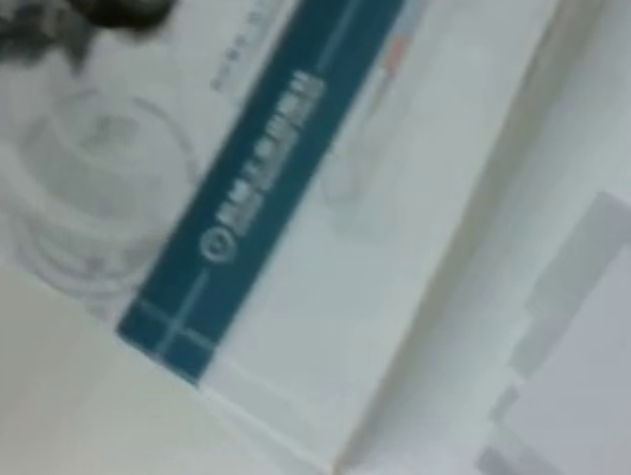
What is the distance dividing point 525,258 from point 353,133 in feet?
0.146

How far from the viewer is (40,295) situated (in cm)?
37.8

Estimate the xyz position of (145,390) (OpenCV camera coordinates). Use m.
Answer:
(-0.049, 0.045, 0.347)

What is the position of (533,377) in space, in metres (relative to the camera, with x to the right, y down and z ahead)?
(0.040, 0.026, 0.223)

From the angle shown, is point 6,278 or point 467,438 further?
point 6,278

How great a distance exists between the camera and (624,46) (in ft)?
0.724

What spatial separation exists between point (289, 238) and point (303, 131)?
23 millimetres

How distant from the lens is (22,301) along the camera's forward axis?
15.05 inches

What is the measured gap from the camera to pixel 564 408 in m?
0.218

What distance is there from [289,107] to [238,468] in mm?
115

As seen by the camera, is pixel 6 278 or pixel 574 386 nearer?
pixel 574 386

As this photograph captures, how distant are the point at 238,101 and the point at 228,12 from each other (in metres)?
0.021

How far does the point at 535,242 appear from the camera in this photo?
226 mm

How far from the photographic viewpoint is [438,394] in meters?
0.235

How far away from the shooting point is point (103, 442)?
13.95 inches

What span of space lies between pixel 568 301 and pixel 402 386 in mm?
39

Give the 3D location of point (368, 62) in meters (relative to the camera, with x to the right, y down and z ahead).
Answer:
(0.011, -0.036, 0.245)

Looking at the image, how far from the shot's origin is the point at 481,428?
0.749 feet

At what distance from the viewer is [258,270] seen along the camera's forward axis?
25.2 cm

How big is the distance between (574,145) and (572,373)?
42 millimetres
